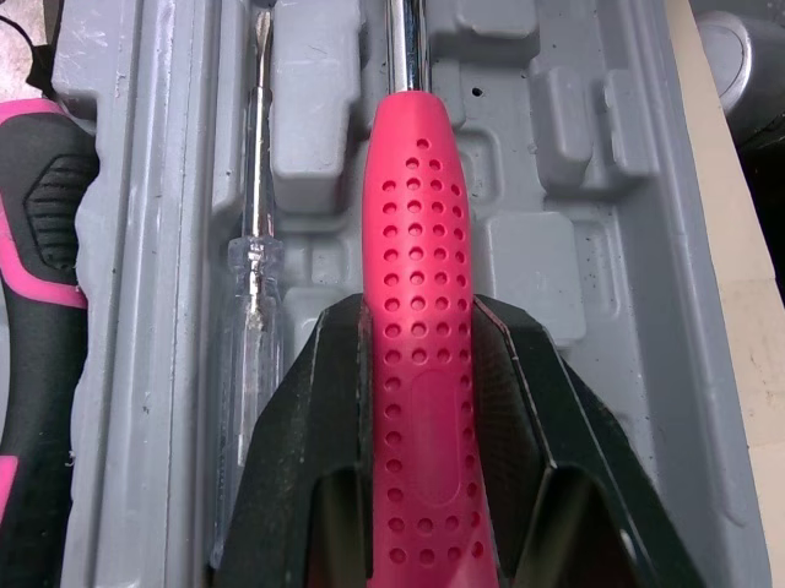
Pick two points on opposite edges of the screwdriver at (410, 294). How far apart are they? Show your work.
True size ≈ 2.1 cm
Edges: (365, 295), (471, 293)
Apparent size = √((471 − 365)² + (295 − 293)²) = 106 px
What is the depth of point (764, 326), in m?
0.128
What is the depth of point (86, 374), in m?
0.089
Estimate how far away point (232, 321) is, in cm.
9.7
